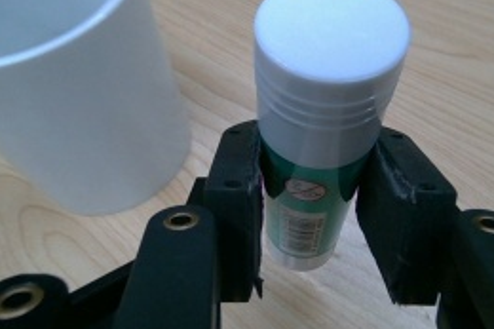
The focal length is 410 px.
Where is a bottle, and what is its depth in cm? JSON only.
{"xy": [331, 23], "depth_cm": 7.0}
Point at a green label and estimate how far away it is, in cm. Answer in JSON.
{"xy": [310, 193], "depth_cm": 9.0}
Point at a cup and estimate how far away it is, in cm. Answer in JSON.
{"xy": [18, 23], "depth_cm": 18.1}
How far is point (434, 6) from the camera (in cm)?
27.4
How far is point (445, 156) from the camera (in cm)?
20.4
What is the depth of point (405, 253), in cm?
7.7
